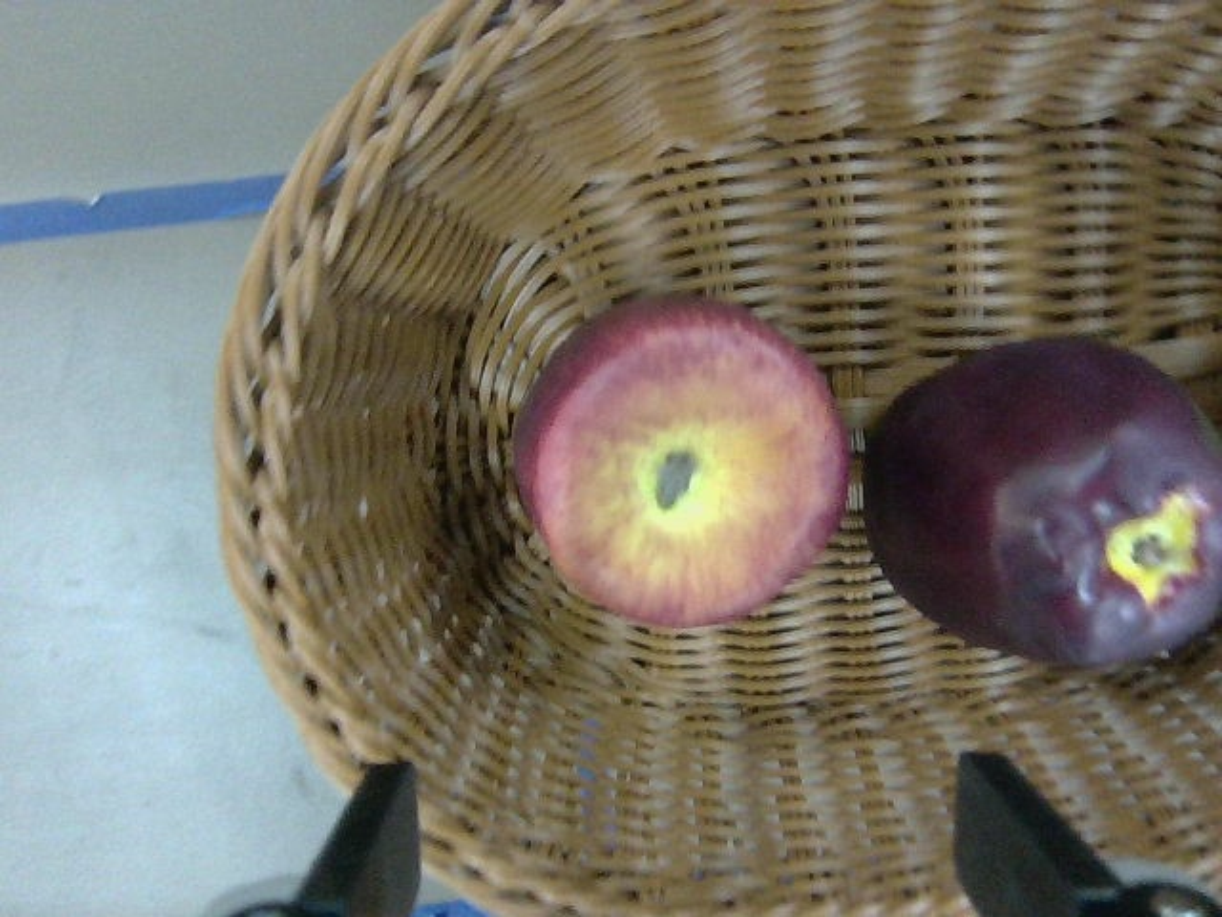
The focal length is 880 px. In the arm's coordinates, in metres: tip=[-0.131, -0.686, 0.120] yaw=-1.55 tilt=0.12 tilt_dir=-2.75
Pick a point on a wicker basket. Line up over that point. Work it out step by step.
Wicker basket: at (923, 182)
Spot straight below the gripper: (640, 584)
Error right in the picture ~ 0.077 m
Error up in the picture ~ 0.112 m
Picture right, in the arm's axes = (cos(yaw), sin(yaw)) = (cos(-1.55), sin(-1.55)) = (0.021, -1.000)
Picture up, in the arm's axes = (-sin(yaw), cos(yaw)) = (1.000, 0.021)
Move = error right * picture right + error up * picture up = 0.077 * (0.021, -1.000) + 0.112 * (1.000, 0.021) = (0.114, -0.075) m
Goal = tip + move = (-0.131, -0.686) + (0.114, -0.075) = (-0.017, -0.761) m
Distance to move = sqrt(0.114**2 + (-0.075)**2) = 0.136 m
Lined up before the move (within 0.02 m)? 0.136 >= 0.02, so no
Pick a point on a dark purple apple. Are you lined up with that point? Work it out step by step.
Dark purple apple: at (1041, 482)
Spot straight below the gripper: (640, 584)
Error right in the picture ~ 0.078 m
Error up in the picture ~ 0.046 m
Picture right, in the arm's axes = (cos(yaw), sin(yaw)) = (cos(-1.55), sin(-1.55)) = (0.021, -1.000)
Picture up, in the arm's axes = (-sin(yaw), cos(yaw)) = (1.000, 0.021)
Move = error right * picture right + error up * picture up = 0.078 * (0.021, -1.000) + 0.046 * (1.000, 0.021) = (0.048, -0.077) m
Goal = tip + move = (-0.131, -0.686) + (0.048, -0.077) = (-0.083, -0.763) m
Distance to move = sqrt(0.048**2 + (-0.077)**2) = 0.091 m
Lined up (within 0.02 m)? 0.091 >= 0.02, so no
